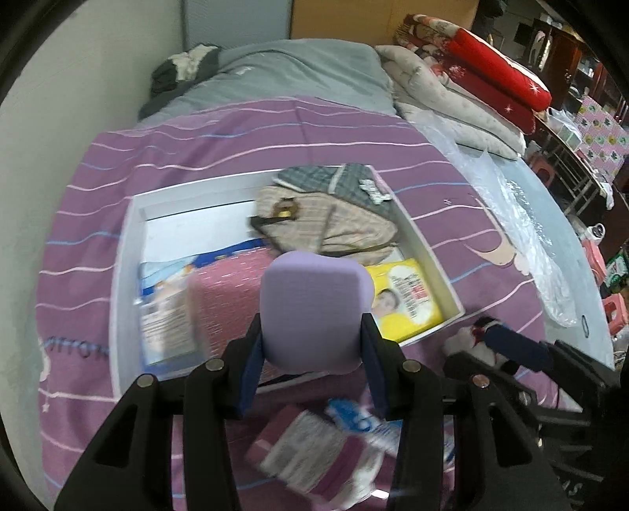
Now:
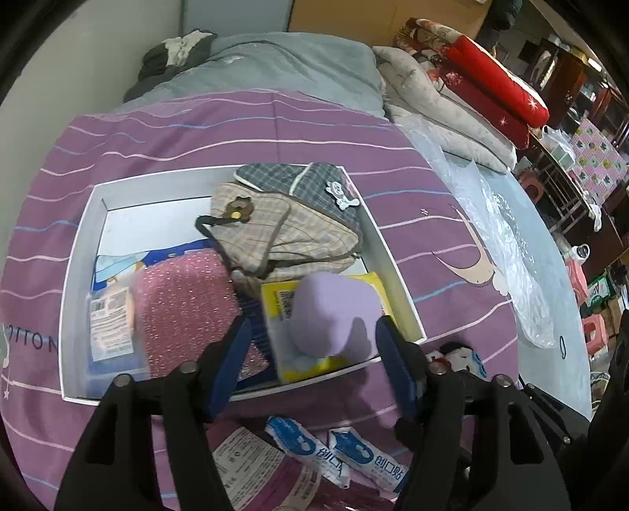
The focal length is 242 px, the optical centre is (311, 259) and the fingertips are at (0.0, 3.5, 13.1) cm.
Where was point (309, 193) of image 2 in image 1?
[348, 191]
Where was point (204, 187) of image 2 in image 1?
[244, 192]
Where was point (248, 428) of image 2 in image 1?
[311, 410]
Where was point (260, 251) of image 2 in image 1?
[314, 244]
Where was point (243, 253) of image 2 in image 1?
[300, 246]
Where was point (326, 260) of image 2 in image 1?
[369, 250]
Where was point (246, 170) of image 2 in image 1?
[286, 173]
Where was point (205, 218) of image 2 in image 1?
[256, 218]
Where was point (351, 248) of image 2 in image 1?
[391, 237]
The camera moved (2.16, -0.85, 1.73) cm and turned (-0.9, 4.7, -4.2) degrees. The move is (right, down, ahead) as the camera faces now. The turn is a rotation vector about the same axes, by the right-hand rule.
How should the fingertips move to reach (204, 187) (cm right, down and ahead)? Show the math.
Same point in image 1: (244, 192)
Lens distortion: too large to triangulate
Depth ≈ 20.9 cm
Right of the camera ≈ -10.2 cm
Down from the camera ≈ -6.9 cm
Offset = (right, down, depth) - fingertips = (-10.2, -6.9, 20.9) - (0.0, 3.5, 13.1) = (-10.2, -10.4, 7.8) cm
Would the fingertips close on that exact spot? no
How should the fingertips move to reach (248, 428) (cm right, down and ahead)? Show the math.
Same point in image 1: (311, 410)
Lens distortion: too large to triangulate
Depth ≈ 12.8 cm
Right of the camera ≈ -4.1 cm
Down from the camera ≈ 11.2 cm
Offset = (right, down, depth) - fingertips = (-4.1, 11.2, 12.8) - (0.0, 3.5, 13.1) = (-4.1, 7.7, -0.3) cm
Would the fingertips close on that exact spot? no
